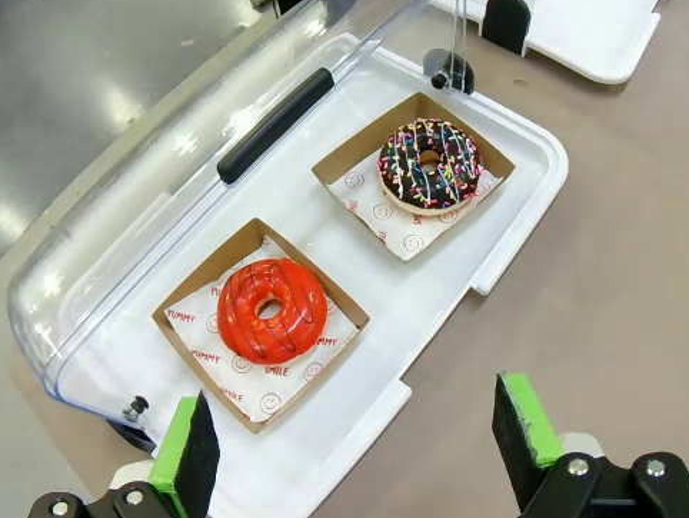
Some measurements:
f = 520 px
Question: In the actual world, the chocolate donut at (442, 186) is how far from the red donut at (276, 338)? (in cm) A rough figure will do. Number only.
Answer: 19

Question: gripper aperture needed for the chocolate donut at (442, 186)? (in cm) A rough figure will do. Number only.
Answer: 9

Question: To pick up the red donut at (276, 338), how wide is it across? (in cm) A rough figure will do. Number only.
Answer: 9

